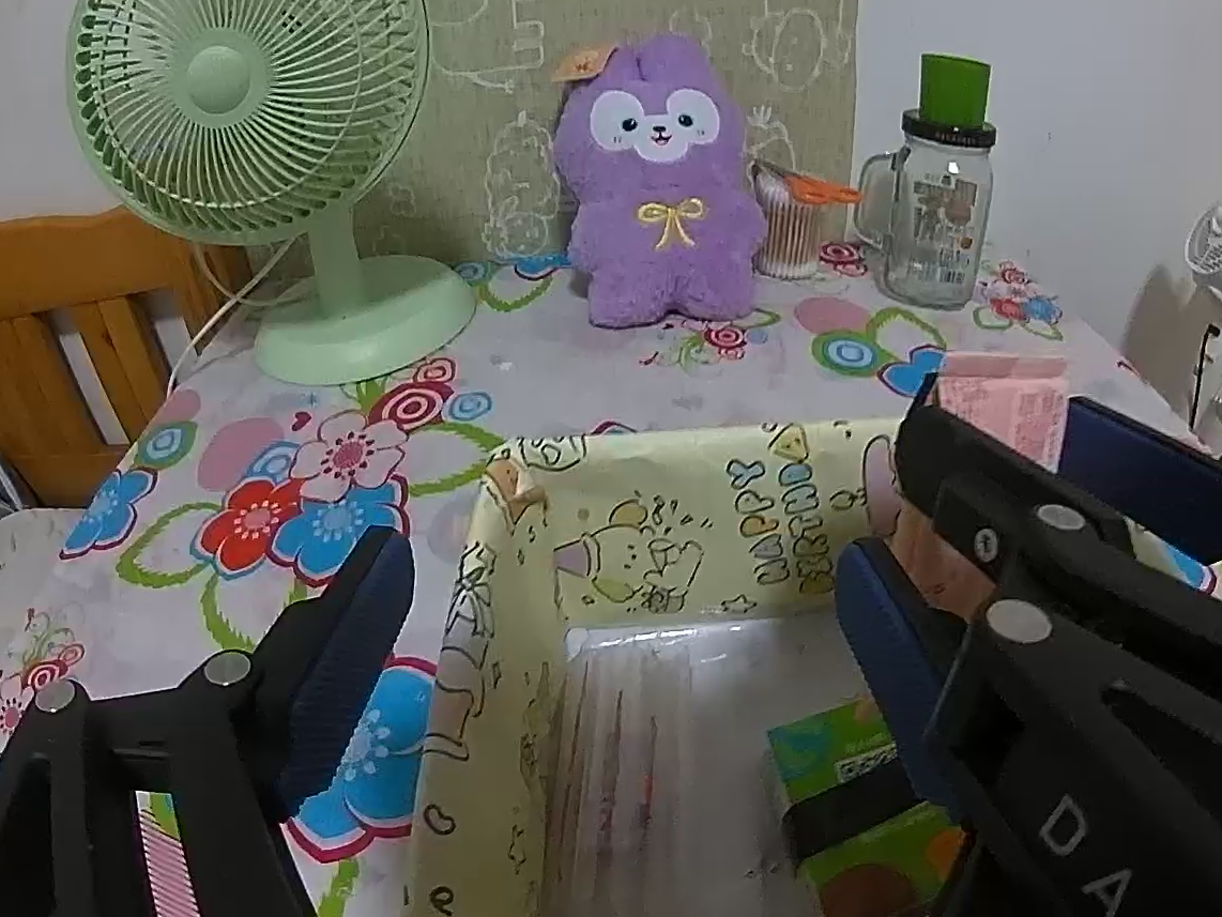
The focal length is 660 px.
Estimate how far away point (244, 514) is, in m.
0.300
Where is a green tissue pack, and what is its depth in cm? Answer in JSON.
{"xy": [858, 812], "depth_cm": 14.4}
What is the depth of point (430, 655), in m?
0.233
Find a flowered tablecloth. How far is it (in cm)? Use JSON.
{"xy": [614, 364], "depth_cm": 41.2}
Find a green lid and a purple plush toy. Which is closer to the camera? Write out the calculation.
Green lid: pixel (955, 92), depth ≈ 38.2 cm
Purple plush toy: pixel (662, 193), depth ≈ 42.0 cm
Comparison: 38.2 < 42.0
Answer: green lid
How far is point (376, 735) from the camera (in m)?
0.202
